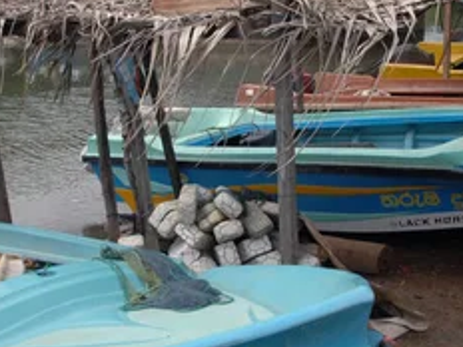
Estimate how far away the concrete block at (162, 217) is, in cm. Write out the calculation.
Edge pixels: (164, 202), (164, 239)
True size: about 29.5 cm
Size in pixels = 239 - 202 = 37 px
Focal length: about 850 px
Depth = focal length * true size / size in pixels = 850 * 29.5 / 37 = 677.7 cm
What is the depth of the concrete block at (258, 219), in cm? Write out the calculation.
Edge pixels: (254, 201), (254, 238)
True size: about 29.4 cm
Size in pixels = 238 - 201 = 37 px
Depth = focal length * true size / size in pixels = 850 * 29.4 / 37 = 675.4 cm
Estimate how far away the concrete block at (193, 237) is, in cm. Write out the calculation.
Edge pixels: (176, 225), (210, 248)
True size: about 32.2 cm
Size in pixels = sqrt((210 - 176)^2 + (248 - 225)^2) = 41 px
Depth = focal length * true size / size in pixels = 850 * 32.2 / 41 = 667.6 cm
